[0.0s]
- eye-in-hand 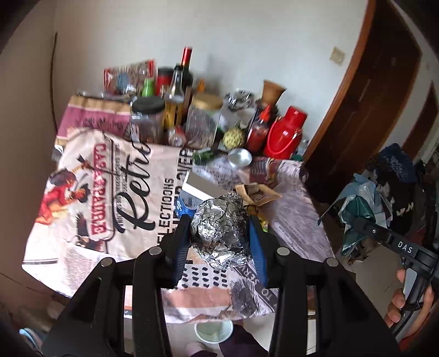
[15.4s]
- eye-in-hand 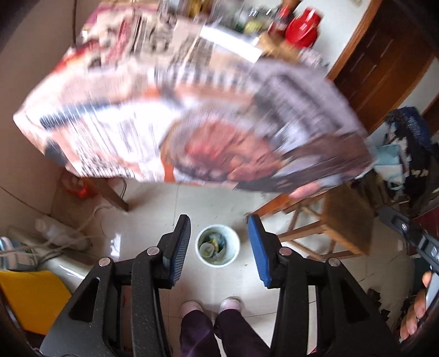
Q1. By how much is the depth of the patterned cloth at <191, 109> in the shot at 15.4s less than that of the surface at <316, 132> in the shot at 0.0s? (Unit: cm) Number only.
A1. 68.9

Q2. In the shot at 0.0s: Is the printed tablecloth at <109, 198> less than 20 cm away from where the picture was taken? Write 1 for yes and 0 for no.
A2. 0

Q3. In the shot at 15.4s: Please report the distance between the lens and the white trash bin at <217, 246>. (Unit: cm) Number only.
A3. 76.3

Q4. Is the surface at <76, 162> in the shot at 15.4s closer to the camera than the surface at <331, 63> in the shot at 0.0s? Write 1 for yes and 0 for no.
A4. 1

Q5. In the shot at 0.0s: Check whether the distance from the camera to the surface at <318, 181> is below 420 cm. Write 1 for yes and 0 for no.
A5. 1

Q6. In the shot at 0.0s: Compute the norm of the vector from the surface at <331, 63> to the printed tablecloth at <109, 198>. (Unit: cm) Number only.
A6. 103.5

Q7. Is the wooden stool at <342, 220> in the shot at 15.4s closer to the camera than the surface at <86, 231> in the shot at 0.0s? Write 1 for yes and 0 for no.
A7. 0

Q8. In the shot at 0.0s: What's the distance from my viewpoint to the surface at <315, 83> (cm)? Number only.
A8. 65.1

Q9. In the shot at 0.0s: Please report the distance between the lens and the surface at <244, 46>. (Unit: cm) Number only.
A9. 52.7

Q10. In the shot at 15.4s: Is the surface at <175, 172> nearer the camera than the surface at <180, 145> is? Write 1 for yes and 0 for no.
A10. 0

